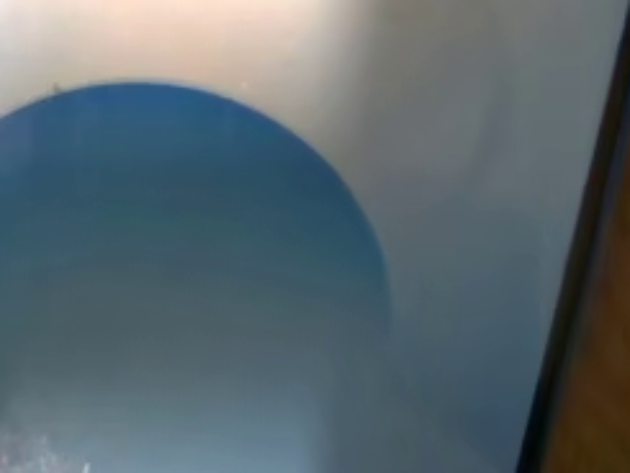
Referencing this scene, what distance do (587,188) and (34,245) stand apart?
0.158ft

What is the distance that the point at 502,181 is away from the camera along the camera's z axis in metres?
0.077

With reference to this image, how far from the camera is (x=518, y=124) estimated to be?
0.248 feet

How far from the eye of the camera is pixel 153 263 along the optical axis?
72mm

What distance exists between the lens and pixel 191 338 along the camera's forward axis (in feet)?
0.244

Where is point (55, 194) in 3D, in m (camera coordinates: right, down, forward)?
(-0.022, -0.004, 0.069)

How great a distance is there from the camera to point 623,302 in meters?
0.088

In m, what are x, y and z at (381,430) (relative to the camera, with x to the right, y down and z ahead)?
(0.006, 0.018, 0.081)

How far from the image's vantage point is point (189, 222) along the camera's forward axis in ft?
0.235

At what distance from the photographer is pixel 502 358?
0.082 m

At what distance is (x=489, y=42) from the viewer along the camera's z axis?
7.3 cm

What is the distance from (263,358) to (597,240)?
3.2 cm

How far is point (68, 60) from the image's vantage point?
66 mm

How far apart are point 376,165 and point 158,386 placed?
27mm

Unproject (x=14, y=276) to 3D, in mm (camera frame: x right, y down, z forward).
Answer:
(-26, 3, 70)

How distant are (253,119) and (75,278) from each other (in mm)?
20

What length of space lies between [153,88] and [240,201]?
12mm
